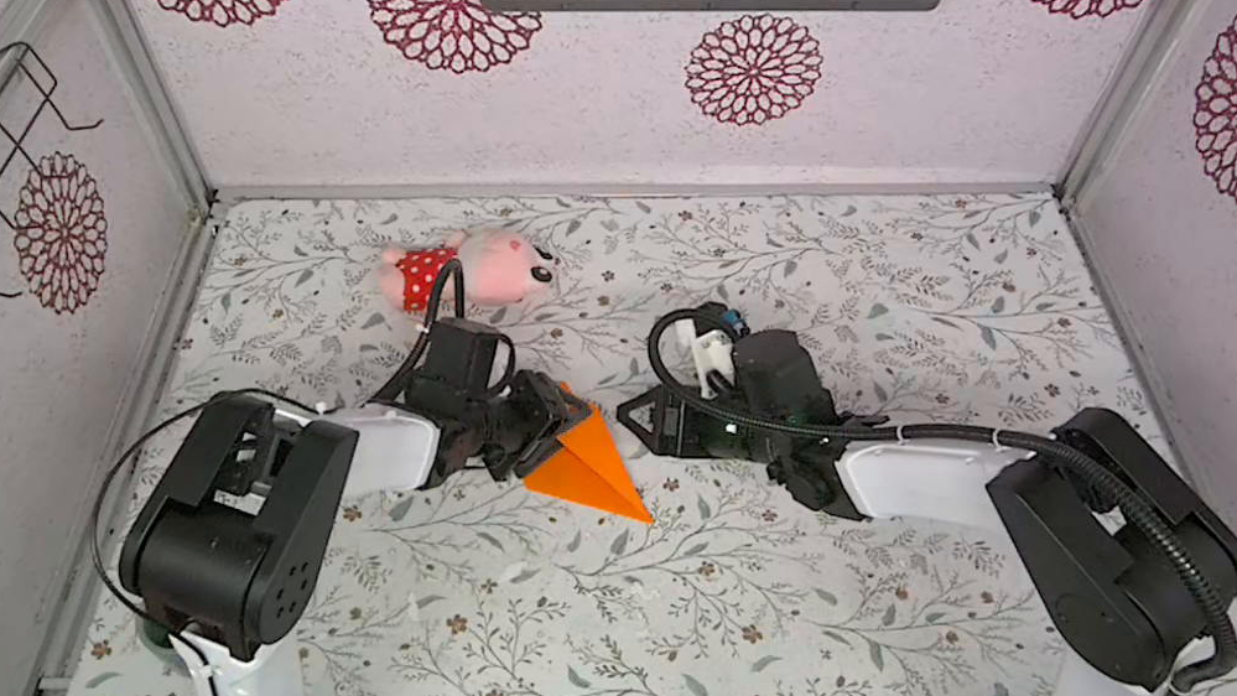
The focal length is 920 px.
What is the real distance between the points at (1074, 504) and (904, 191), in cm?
80.2
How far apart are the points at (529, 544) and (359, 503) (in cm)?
18.3
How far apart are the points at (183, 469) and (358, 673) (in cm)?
40.5
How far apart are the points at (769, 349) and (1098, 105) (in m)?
0.70
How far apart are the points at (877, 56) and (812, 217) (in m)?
0.22
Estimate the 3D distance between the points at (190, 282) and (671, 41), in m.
0.68
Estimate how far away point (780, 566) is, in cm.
91.4
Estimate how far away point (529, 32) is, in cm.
110.9
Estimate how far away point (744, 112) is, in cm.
120.0
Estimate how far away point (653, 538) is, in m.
0.93
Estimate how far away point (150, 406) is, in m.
1.05
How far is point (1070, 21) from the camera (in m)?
1.09
